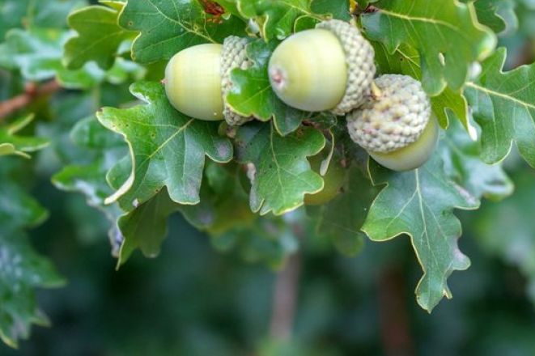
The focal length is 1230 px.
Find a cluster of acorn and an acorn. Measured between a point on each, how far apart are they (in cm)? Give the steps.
Cluster of acorn: pixel (315, 88), depth ≈ 24.6 cm
Acorn: pixel (324, 69), depth ≈ 24.5 cm
Difference across the image ≈ 0.4 cm
Depth difference = 24.6 - 24.5 = 0.1 cm
Straight-line distance = √(difference across the image² + depth difference²) = √(0.4² + 0.1²) = 0.4 cm
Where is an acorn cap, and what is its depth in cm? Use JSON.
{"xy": [353, 64], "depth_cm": 25.1}
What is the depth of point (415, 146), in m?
0.262
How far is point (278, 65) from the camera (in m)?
0.249
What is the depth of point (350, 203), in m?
0.302
